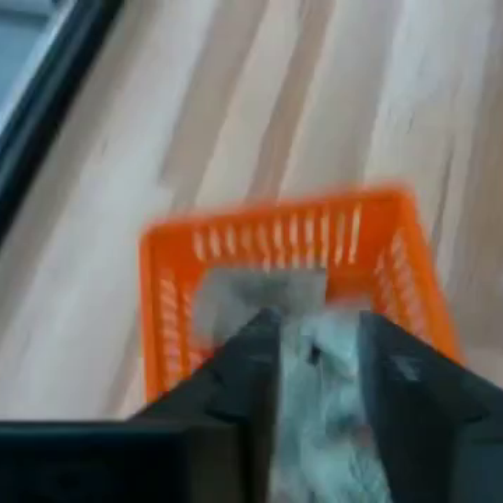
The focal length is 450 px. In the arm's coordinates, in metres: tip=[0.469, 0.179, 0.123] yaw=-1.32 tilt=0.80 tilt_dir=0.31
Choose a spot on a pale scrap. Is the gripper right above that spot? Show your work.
Pale scrap: at (320, 414)
Going straight down, the gripper lands at: (322, 390)
Gap right in the image ≈ -0.001 m
Gap up in the image ≈ -0.009 m
Image right, in the arm's axes = (cos(yaw), sin(yaw)) = (cos(-1.32), sin(-1.32)) = (0.248, -0.969)
Image up, in the arm's axes = (-sin(yaw), cos(yaw)) = (0.969, 0.248)
Move = gap right × image right + gap up × image up = -0.001 × (0.248, -0.969) + (-0.009) × (0.969, 0.248) = (-0.009, -0.001) m
Target = tip + move = (0.469, 0.179) + (-0.009, -0.001) = (0.460, 0.178) m
Distance to move = √((-0.009)² + (-0.001)²) = 0.009 m
Lined up (within 0.02 m)? 0.009 < 0.02, so yes
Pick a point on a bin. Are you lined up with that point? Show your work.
Bin: at (277, 236)
Going straight down, the gripper lands at: (322, 390)
Gap right in the image ≈ -0.017 m
Gap up in the image ≈ 0.063 m
Image right, in the arm's axes = (cos(yaw), sin(yaw)) = (cos(-1.32), sin(-1.32)) = (0.248, -0.969)
Image up, in the arm's axes = (-sin(yaw), cos(yaw)) = (0.969, 0.248)
Move = gap right × image right + gap up × image up = -0.017 × (0.248, -0.969) + 0.063 × (0.969, 0.248) = (0.057, 0.032) m
Target = tip + move = (0.469, 0.179) + (0.057, 0.032) = (0.526, 0.211) m
Distance to move = √(0.057² + 0.032²) = 0.065 m
Lined up (within 0.02 m)? 0.065 ≥ 0.02, so no
